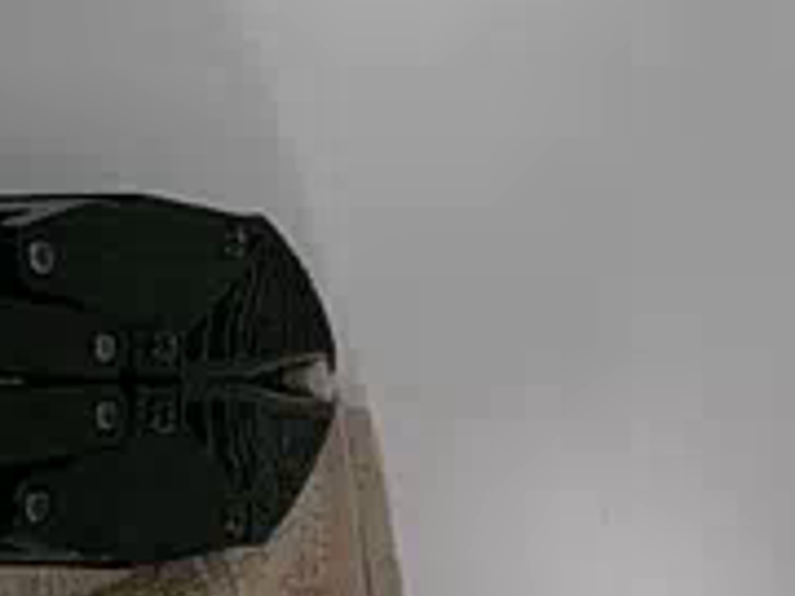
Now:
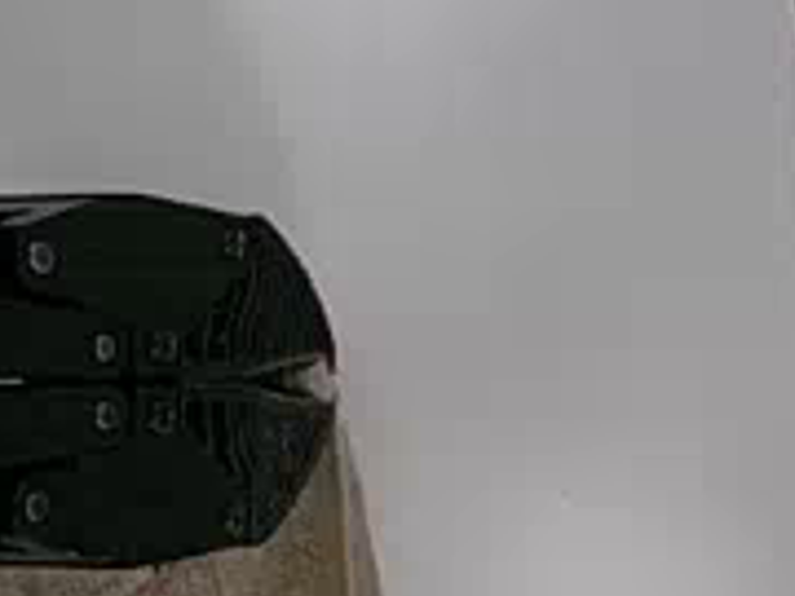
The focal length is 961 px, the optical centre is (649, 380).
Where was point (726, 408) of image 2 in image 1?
[783, 422]
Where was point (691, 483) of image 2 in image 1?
[742, 502]
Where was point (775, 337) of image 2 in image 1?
out of view
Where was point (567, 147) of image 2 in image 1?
[630, 139]
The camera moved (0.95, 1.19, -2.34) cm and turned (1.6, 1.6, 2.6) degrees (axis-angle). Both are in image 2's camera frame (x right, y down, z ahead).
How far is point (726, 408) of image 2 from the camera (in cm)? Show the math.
Same point in image 1: (783, 422)
Lens distortion: small
Corrected for the turn = (783, 422) rotated by (-1.6, -1.6, -2.6) degrees = (758, 443)
Shift in y = 443 - 408 = 35 px
Pixels from centre = 443 - 380 = 63 px
Depth = (focal length · move down - pixels from centre · move ahead) / shift = (961 · 1.19 - 63 · (-2.34)) / 35 = (1143.59 - (-147.42)) / 35 = 1291.01 / 35 = 36.9 cm
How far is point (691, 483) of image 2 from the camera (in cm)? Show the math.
Same point in image 1: (742, 502)
Lens distortion: small
Corrected for the turn = (742, 502) rotated by (-1.6, -1.6, -2.6) degrees = (721, 525)
Shift in y = 525 - 483 = 42 px
Pixels from centre = 525 - 380 = 145 px
Depth = (focal length · move down - pixels from centre · move ahead) / shift = (961 · 1.19 - 145 · (-2.34)) / 42 = (1143.59 - (-339.3)) / 42 = 1482.89 / 42 = 35.3 cm
